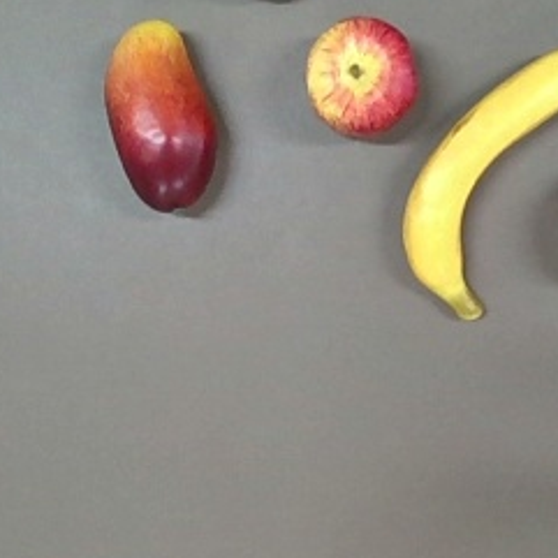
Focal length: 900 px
<question>If arms enter from the left and right edges of the photo and the nearer arm always does the grasp, should the left arm take the banana?
[a] yes
[b] no</question>
<answer>[b] no</answer>
<question>To slide the apple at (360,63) toward the banana, which way do I push it, left or right, from the camera's view?
[a] left
[b] right</question>
<answer>[b] right</answer>
